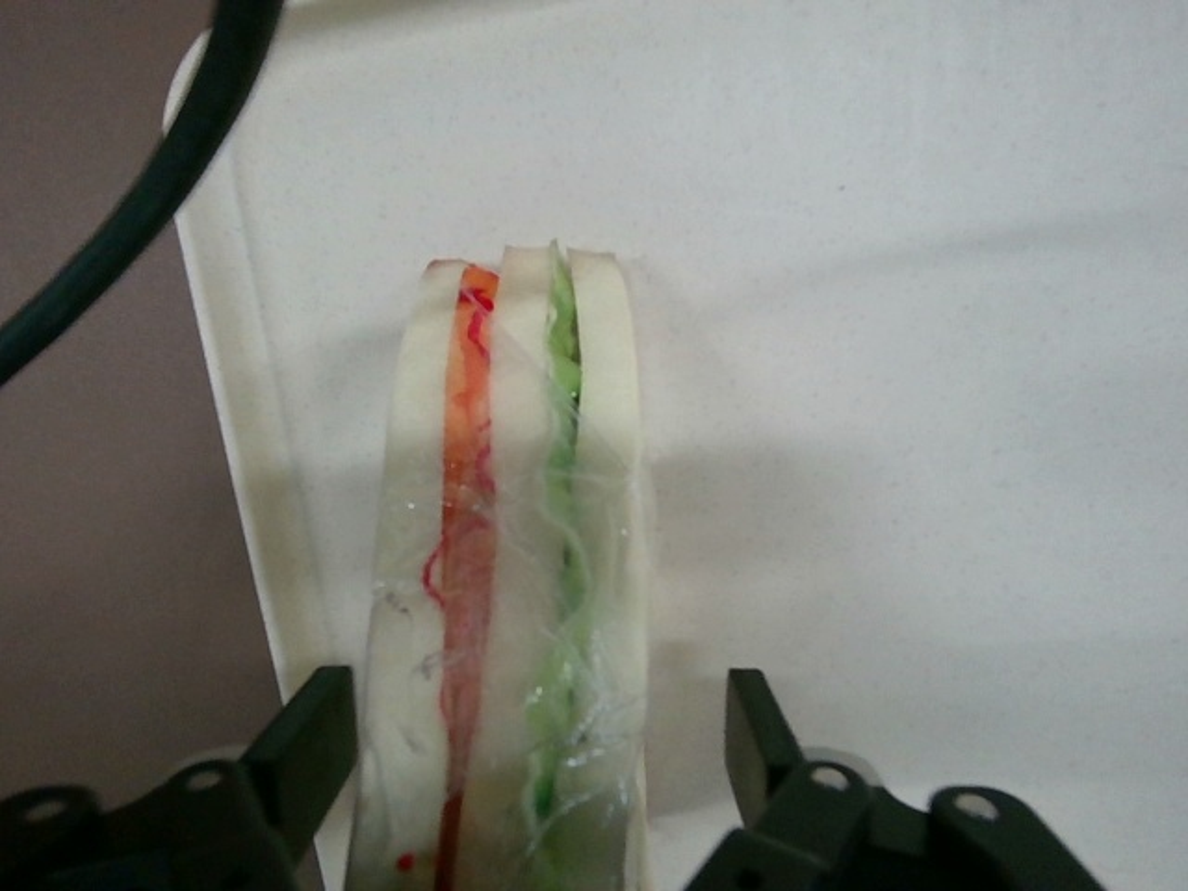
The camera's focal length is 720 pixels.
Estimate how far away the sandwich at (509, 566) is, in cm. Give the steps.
Actual size: about 5.0 cm
Edges: (375, 565), (646, 568)
Size in the image = sqrt((646 - 375)^2 + (568 - 565)^2) = 271 px
Depth = focal length * actual size / size in the image = 720 * 5.0 / 271 = 13.3 cm
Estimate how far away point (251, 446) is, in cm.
19.1
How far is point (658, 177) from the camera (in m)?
0.167
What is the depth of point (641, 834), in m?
0.132
